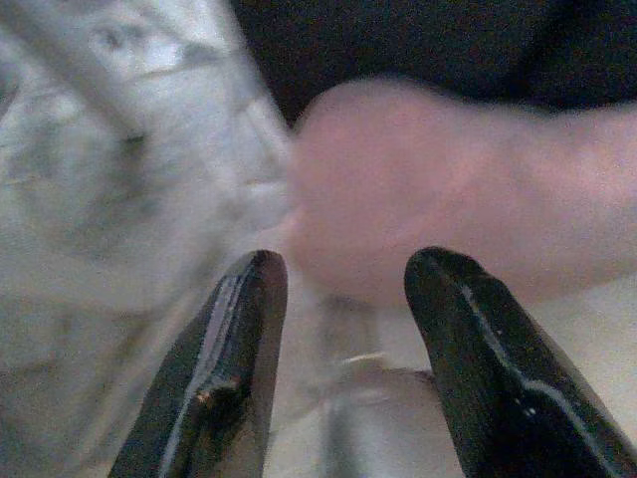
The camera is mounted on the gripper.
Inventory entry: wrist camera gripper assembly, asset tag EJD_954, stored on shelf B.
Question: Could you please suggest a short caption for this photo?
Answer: Gripper near a soft pink object

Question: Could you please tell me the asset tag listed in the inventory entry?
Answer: EJD_954

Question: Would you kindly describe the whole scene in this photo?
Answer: Two dark gripper fingers reach up from the bottom of a blurry, dim photo. Beyond them is a rounded pink object that runs off the right side, with a very dark area above it. A pale, mottled surface fills much of the left side.

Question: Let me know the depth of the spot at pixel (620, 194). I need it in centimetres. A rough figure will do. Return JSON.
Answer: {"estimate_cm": 28}

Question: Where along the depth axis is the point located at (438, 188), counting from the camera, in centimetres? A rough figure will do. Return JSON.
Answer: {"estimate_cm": 28}

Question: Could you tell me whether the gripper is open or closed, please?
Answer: The gripper is open, with a clear gap between its two fingers.

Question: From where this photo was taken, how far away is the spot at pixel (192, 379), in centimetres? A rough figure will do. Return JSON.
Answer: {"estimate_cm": 6}

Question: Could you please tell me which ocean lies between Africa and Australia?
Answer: The Indian Ocean

